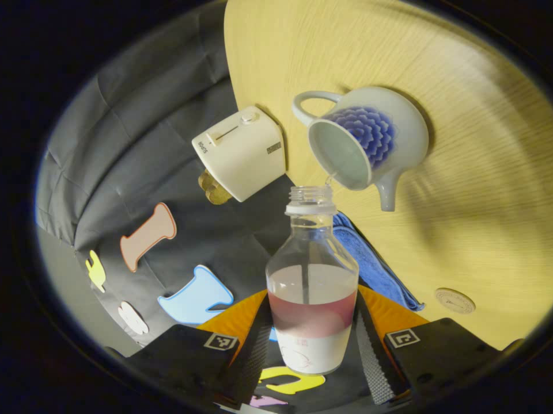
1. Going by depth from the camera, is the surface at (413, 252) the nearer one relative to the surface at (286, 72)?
no
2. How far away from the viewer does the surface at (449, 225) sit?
roughly 13.7 centimetres
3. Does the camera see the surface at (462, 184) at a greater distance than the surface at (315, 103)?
no
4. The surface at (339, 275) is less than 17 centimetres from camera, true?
yes
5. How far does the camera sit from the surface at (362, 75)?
roughly 10.8 centimetres
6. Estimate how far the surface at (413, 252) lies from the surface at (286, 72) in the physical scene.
roughly 36.7 centimetres
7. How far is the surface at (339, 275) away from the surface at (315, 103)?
roughly 21.8 centimetres
